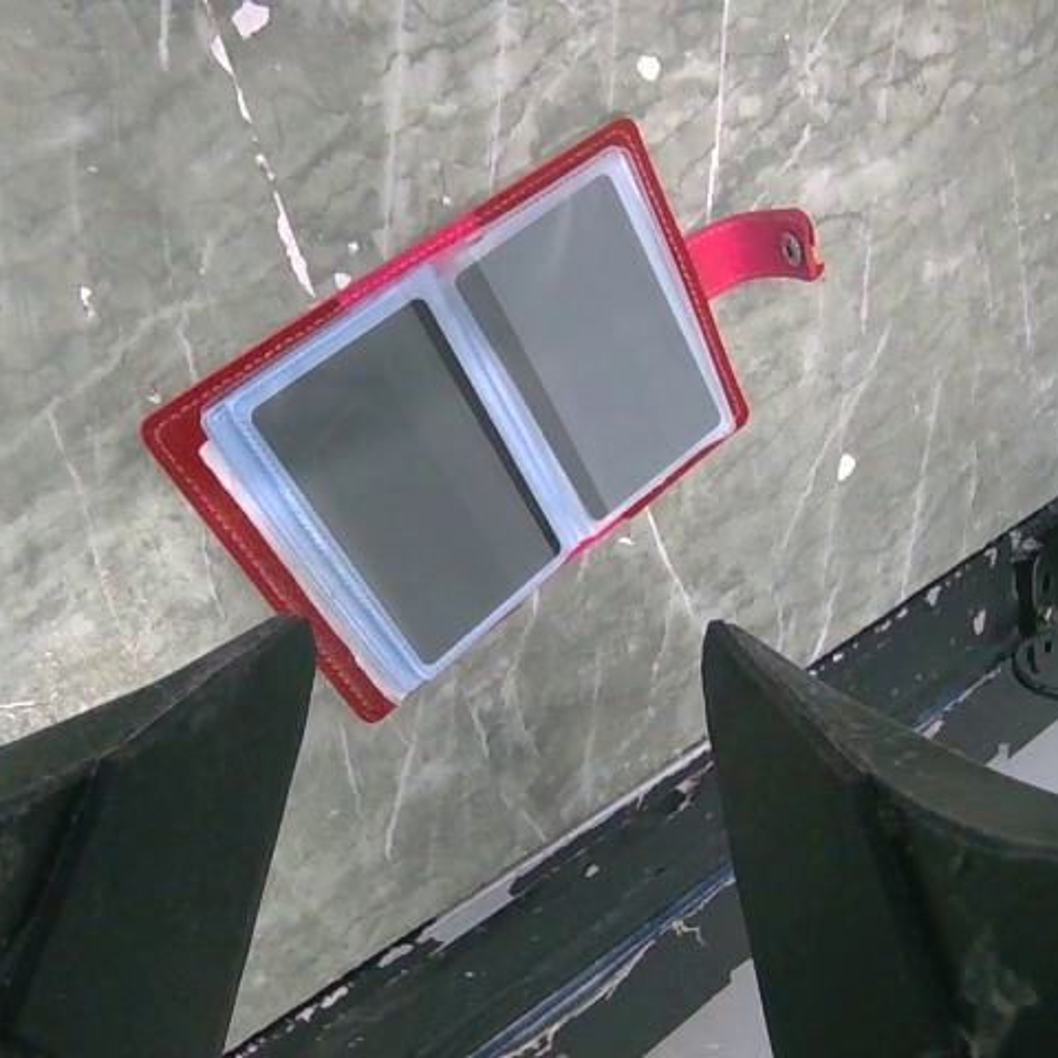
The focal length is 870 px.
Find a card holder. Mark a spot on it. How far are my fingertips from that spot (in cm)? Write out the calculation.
Where the fingertips would meet: pixel (547, 644), depth ≈ 14.9 cm
Card holder: pixel (406, 457), depth ≈ 22.5 cm
Forward = object depth - fingertip depth = 22.5 - 14.9 = 7.6 cm
Right of the fingertips ≈ -3.6 cm
Down from the fingertips ≈ -3.9 cm
Total distance = √(forward² + right² + down²) = √(7.6² + (-3.6)² + (-3.9)²) = 9.3 cm
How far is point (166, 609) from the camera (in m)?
0.215
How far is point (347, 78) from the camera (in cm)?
20.7
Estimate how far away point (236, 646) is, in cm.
12.5
